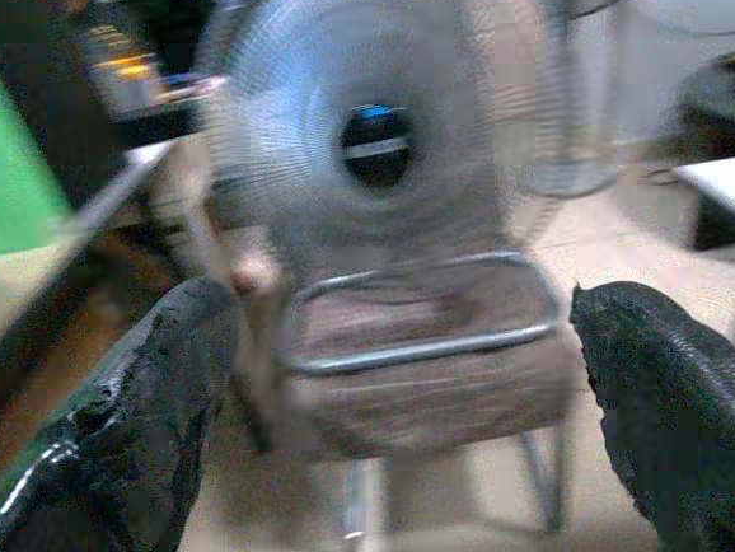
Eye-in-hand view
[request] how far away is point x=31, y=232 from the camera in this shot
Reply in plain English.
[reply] 502 mm from the camera.
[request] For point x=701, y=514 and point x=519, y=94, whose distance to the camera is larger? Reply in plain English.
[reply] I think point x=519, y=94.
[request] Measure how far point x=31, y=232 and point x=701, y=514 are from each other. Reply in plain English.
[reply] approx 578 mm
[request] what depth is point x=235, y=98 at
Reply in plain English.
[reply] Maybe 561 mm.
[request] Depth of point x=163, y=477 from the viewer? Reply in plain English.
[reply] 70 mm, roughly.
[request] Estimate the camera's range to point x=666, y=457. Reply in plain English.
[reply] Around 73 mm.
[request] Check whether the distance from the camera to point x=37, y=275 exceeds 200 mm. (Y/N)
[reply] Y.
